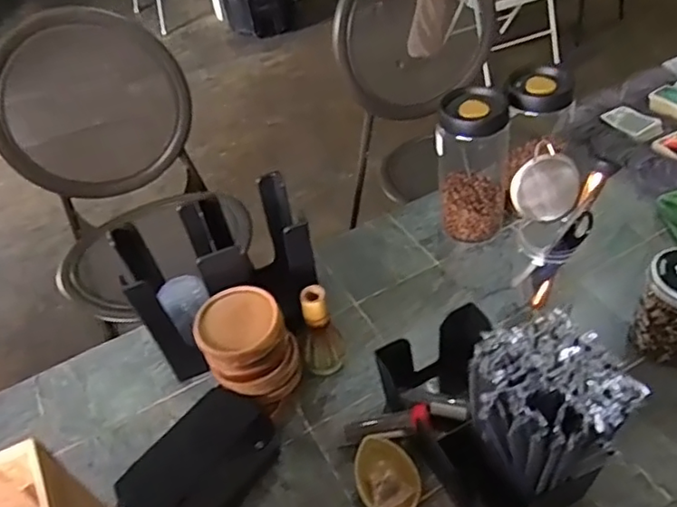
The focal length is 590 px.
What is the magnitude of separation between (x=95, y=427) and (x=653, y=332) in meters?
0.748

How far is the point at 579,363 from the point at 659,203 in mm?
568

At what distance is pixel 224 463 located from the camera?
0.703 meters

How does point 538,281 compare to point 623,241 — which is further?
point 623,241

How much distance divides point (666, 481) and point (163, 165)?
48.81 inches

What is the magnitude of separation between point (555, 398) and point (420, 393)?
254mm

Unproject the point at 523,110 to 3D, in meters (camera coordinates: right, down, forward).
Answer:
(0.277, -0.215, 0.871)

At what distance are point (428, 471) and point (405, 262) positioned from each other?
355 mm

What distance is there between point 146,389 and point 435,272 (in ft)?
1.503

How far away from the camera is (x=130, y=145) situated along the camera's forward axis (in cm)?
265.0

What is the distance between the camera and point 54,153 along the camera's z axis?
2.508 meters

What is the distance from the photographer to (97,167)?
260.8 cm

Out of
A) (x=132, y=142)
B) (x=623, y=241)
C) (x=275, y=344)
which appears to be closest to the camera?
(x=275, y=344)

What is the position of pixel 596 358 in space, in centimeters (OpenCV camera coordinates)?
(23.3, 9.5, 52.3)

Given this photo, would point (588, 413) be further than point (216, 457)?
No

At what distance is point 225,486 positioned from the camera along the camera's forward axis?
0.688 metres

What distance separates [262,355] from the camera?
675mm

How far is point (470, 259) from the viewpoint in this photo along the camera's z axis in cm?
92.2

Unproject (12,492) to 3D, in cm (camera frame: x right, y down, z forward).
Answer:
(-27.6, 20.3, 51.6)

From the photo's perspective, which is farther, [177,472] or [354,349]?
[354,349]

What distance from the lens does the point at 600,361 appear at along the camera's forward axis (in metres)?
0.520

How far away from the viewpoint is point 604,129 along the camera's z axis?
1112 mm

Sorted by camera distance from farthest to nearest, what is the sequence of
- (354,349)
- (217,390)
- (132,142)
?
(132,142), (354,349), (217,390)
